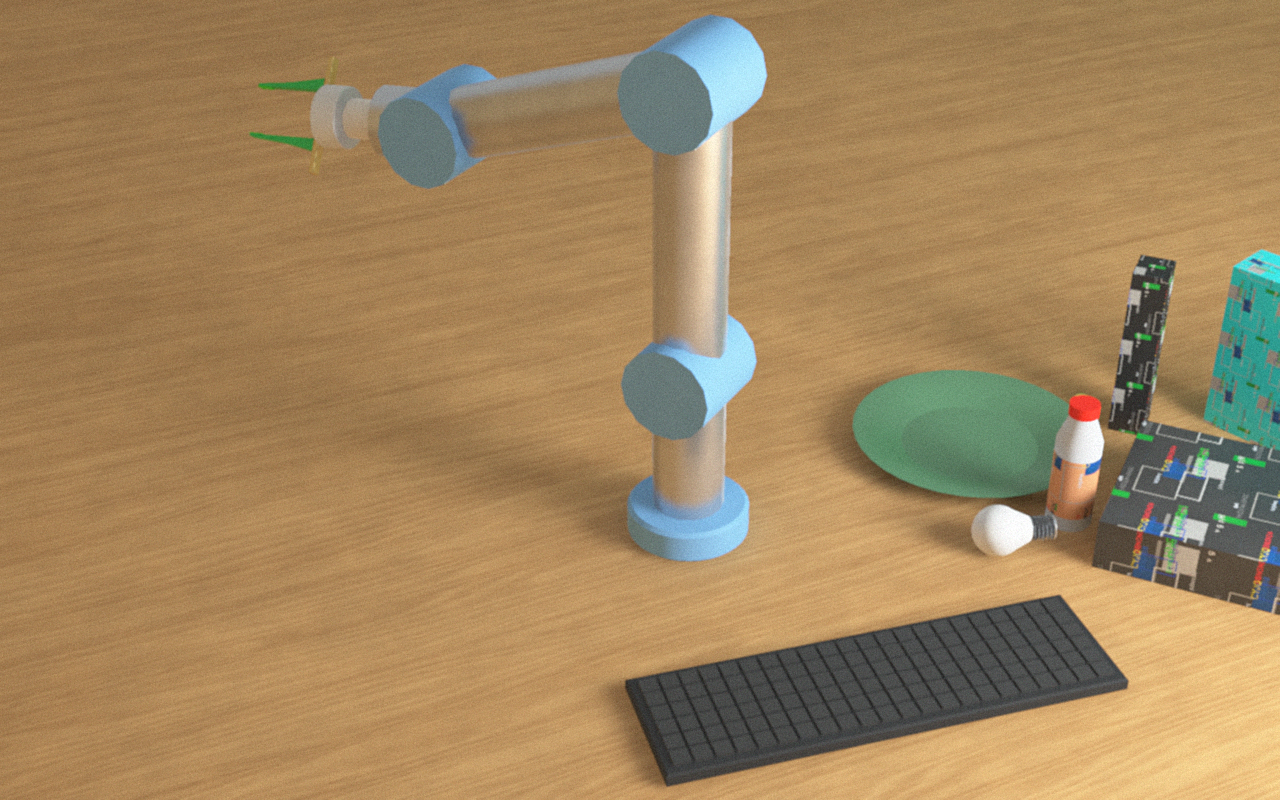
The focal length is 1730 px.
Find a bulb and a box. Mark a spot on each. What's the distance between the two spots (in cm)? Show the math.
Bulb: pixel (1009, 529), depth ≈ 170.4 cm
Box: pixel (1141, 343), depth ≈ 186.3 cm
Offset in the image plane ≈ 25.8 cm
Depth offset = 186.3 - 170.4 = 15.9 cm
Straight-line distance = √(offset in the image plane² + depth offset²) = √(25.8² + 15.9²) = 30.3 cm
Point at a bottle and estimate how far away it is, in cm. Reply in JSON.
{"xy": [1076, 466], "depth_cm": 172.6}
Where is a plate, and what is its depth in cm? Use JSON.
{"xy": [962, 432], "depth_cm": 192.1}
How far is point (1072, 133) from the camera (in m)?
2.636
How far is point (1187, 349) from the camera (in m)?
2.080
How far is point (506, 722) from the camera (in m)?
1.533
